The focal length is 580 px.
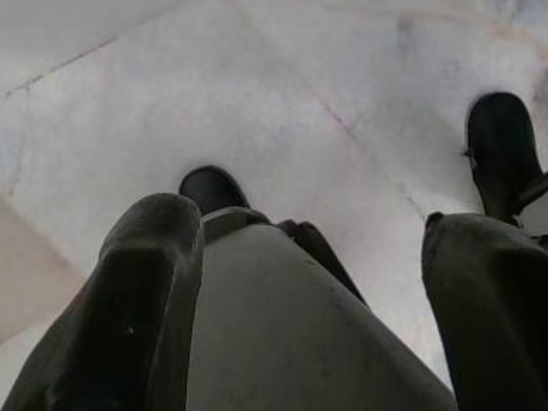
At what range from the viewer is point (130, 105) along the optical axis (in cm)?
60.6

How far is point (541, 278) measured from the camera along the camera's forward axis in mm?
73

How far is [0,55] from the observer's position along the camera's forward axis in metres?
0.58

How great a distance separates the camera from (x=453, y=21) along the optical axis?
0.62 meters

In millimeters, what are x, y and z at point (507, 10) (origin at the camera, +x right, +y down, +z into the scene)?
(259, -216, 625)

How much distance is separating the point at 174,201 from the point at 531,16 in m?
0.65

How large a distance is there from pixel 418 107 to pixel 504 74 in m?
0.10

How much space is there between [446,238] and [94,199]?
570 millimetres

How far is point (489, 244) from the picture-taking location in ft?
0.27

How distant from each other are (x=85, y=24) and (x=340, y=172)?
317 millimetres

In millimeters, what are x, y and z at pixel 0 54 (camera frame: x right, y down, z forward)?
(-288, -158, 584)

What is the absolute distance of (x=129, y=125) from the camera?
0.61 m

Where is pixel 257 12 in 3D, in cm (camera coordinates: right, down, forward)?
(-1.8, -20.7, 60.1)

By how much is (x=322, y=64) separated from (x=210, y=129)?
0.14 meters

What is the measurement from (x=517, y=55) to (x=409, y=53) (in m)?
0.12

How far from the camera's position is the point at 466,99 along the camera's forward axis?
2.091ft

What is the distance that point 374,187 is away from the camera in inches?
25.37

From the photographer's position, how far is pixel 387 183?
2.116ft
